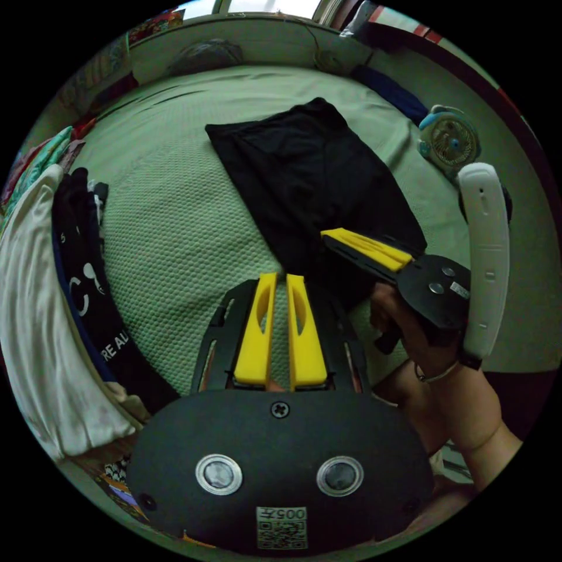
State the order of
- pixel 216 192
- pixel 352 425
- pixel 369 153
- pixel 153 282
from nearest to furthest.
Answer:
pixel 352 425, pixel 153 282, pixel 216 192, pixel 369 153

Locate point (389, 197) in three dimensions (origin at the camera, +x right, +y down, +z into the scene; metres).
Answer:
(0.242, -0.199, 0.298)

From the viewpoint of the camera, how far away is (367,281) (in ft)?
0.878

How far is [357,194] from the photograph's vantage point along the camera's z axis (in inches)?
11.01

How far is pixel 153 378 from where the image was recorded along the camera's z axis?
167 mm

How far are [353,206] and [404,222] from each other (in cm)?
14.7

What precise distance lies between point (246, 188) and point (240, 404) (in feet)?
0.953

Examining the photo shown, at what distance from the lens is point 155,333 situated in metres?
0.197

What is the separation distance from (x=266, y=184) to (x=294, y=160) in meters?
0.098

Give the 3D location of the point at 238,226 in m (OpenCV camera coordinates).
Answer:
(-0.068, -0.090, 0.241)

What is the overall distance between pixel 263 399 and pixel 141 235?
0.296 metres

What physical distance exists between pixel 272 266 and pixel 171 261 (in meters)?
0.154

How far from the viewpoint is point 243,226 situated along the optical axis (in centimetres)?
24.2

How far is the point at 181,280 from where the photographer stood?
21.3cm

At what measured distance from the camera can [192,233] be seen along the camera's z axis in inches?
8.77

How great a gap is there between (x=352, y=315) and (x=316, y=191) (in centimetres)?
23.3

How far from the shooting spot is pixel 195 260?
220mm

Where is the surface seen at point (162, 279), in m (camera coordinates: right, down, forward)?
(-0.178, -0.008, 0.205)

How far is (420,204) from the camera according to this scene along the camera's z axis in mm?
338

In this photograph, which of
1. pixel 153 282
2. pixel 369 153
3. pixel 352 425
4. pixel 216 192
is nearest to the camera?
pixel 352 425

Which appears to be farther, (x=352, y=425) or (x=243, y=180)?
(x=243, y=180)

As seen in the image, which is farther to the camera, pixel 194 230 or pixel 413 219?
pixel 413 219

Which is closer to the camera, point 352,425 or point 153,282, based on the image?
point 352,425
